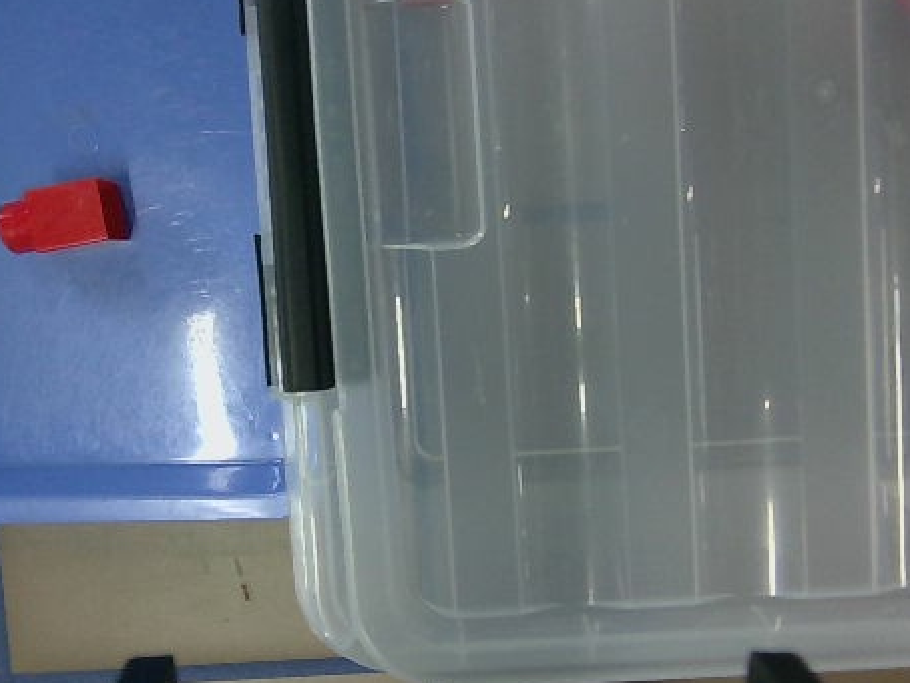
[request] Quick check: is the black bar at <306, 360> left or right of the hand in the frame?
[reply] Left
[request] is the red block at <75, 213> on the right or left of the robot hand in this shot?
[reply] Left
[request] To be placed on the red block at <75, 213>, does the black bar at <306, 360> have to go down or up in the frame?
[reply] Up
